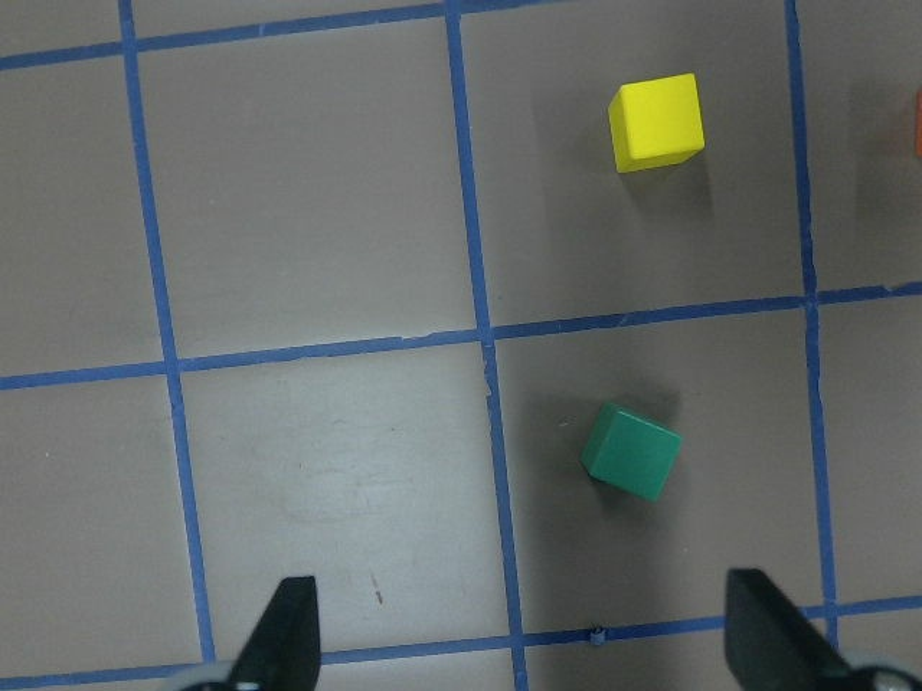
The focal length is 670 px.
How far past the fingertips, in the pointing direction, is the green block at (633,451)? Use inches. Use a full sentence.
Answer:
Moving straight along its axis, the tool tip reaches the level of the green block at (633,451) after 12 in.
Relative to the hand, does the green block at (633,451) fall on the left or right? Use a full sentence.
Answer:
The green block at (633,451) is positioned to the gripper's right.
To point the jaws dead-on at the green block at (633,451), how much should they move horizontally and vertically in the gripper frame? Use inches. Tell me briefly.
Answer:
Move 4 in to the right and 2 in down.
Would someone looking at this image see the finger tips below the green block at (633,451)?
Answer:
Yes.
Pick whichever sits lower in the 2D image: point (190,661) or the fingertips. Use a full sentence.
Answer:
Point (190,661) is lower in the 2D image.
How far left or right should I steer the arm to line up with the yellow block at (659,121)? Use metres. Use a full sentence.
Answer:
To line the gripper up with the yellow block at (659,121), it needs to move 0.11 m to the right.
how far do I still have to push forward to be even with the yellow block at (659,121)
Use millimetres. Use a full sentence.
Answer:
Ignoring sideways offset, the yellow block at (659,121) is ahead of the fingertips along the gripper's pointing direction by 307 mm.
